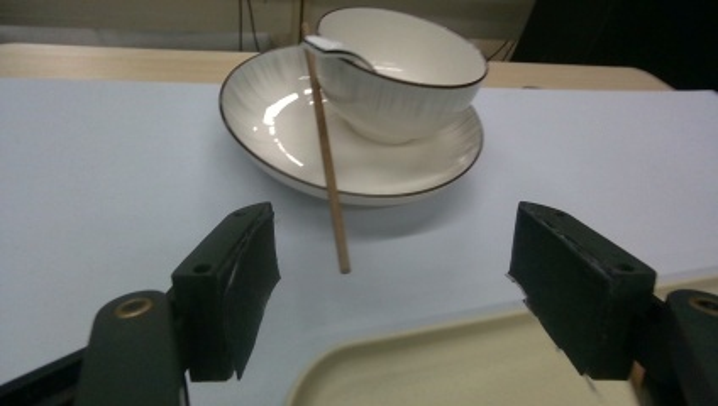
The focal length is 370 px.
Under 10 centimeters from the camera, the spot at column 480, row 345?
no
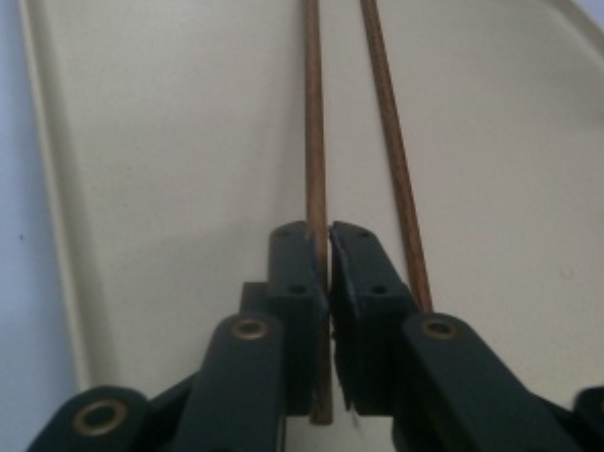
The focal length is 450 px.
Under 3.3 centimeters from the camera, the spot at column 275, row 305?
no
